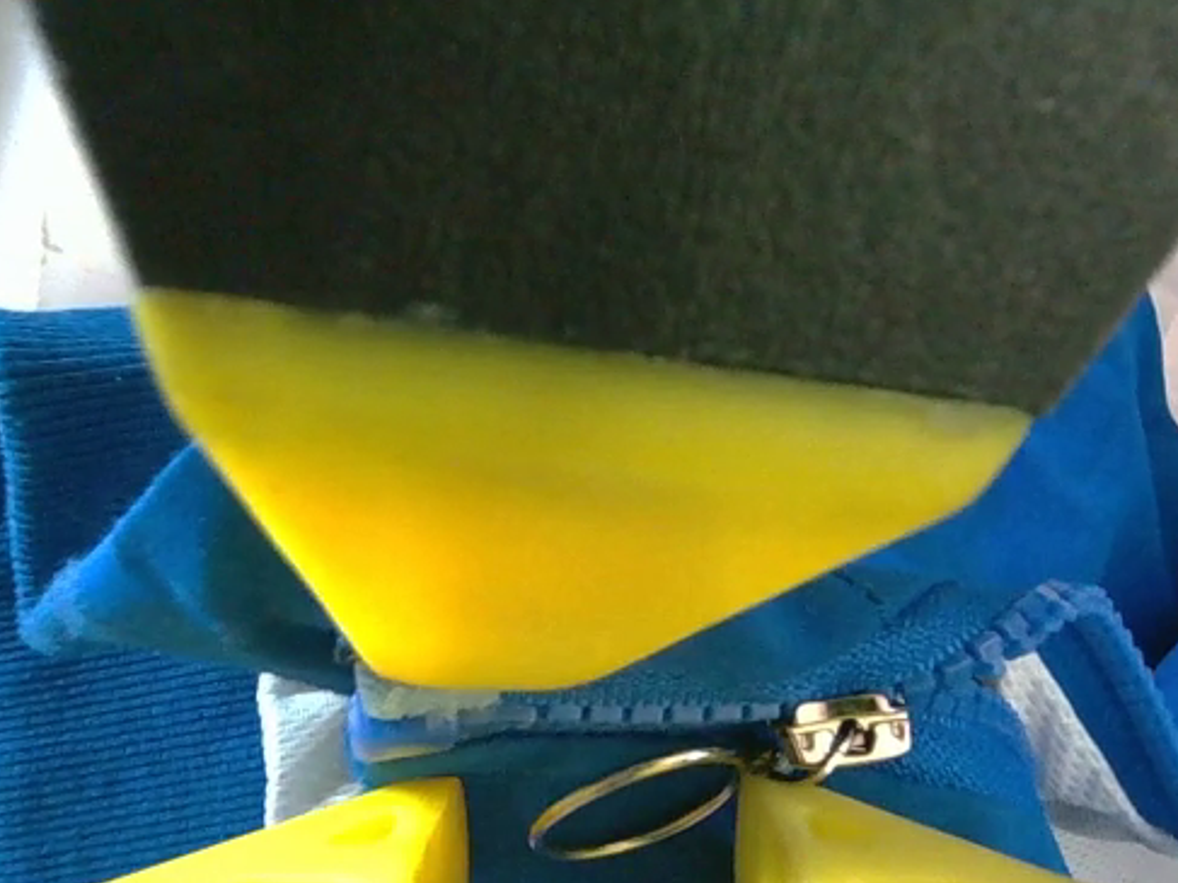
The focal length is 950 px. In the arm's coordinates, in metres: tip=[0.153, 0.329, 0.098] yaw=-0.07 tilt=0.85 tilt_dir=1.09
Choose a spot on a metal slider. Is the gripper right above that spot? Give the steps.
Metal slider: pixel (842, 734)
Spot straight below the gripper: (604, 826)
Gap right in the image ~ 0.016 m
Gap up in the image ~ 0.008 m
Image right, in the arm's axes = (cos(yaw), sin(yaw)) = (cos(-0.07), sin(-0.07)) = (0.998, -0.070)
Image up, in the arm's axes = (-sin(yaw), cos(yaw)) = (0.070, 0.998)
Move = gap right * image right + gap up * image up = 0.016 * (0.998, -0.070) + 0.008 * (0.070, 0.998) = (0.017, 0.007) m
Target = tip + move = (0.153, 0.329) + (0.017, 0.007) = (0.170, 0.336) m
Length of the move = sqrt(0.017**2 + 0.007**2) = 0.018 m
Lined up (within 0.02 m)? 0.018 < 0.02, so yes
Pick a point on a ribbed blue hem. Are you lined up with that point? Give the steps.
Ribbed blue hem: pixel (64, 729)
Spot straight below the gripper: (604, 826)
Gap right in the image ~ -0.055 m
Gap up in the image ~ 0.010 m
Image right, in the arm's axes = (cos(yaw), sin(yaw)) = (cos(-0.07), sin(-0.07)) = (0.998, -0.070)
Image up, in the arm's axes = (-sin(yaw), cos(yaw)) = (0.070, 0.998)
Move = gap right * image right + gap up * image up = -0.055 * (0.998, -0.070) + 0.010 * (0.070, 0.998) = (-0.054, 0.014) m
Target = tip + move = (0.153, 0.329) + (-0.054, 0.014) = (0.099, 0.343) m
Length of the move = sqrt((-0.054)**2 + 0.014**2) = 0.056 m
Lined up (within 0.02 m)? 0.056 >= 0.02, so no
